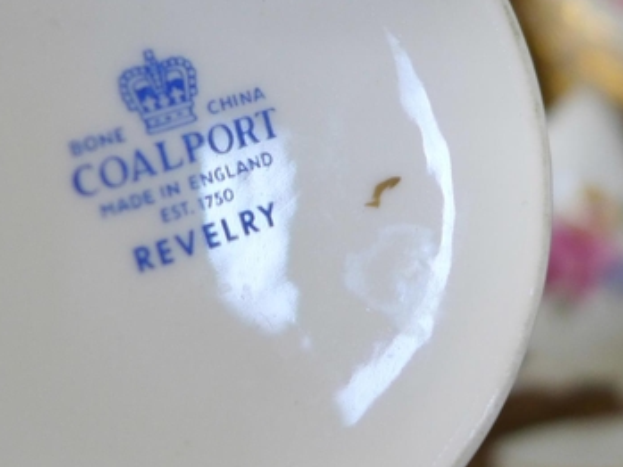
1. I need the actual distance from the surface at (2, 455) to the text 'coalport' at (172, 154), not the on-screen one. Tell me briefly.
approx 3.1 centimetres
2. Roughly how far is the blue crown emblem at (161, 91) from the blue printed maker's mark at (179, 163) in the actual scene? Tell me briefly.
Somewhere around 0.7 centimetres.
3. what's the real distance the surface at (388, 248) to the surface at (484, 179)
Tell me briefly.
They're about 1.1 centimetres apart.
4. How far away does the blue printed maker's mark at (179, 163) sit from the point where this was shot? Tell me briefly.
12.7 centimetres, roughly.
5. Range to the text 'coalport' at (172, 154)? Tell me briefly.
12.7 centimetres.
